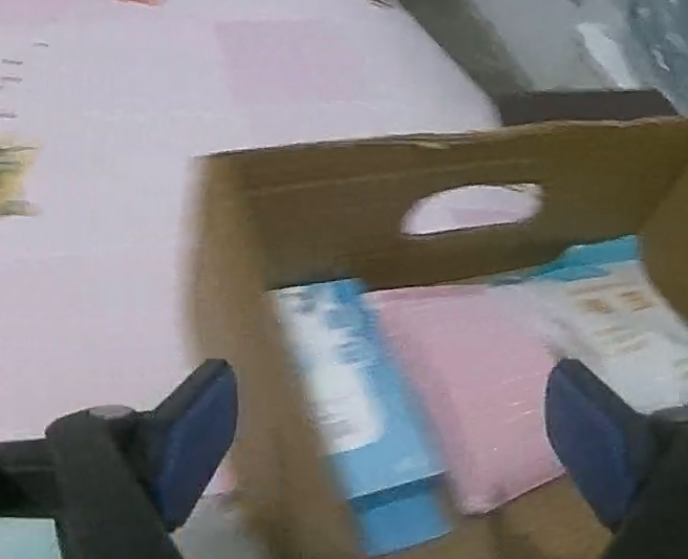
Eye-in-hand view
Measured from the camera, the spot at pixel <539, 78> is 53.2 inches away.
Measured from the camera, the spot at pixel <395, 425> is 13.3 inches away.
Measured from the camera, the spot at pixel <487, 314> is 14.6 inches away.
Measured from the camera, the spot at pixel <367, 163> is 12.7 inches away.
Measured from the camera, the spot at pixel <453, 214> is 16.3 inches away.
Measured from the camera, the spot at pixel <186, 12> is 20.9 inches away.
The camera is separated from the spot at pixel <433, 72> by 22.4 inches.
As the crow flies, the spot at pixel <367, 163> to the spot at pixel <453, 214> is 4.1 inches.
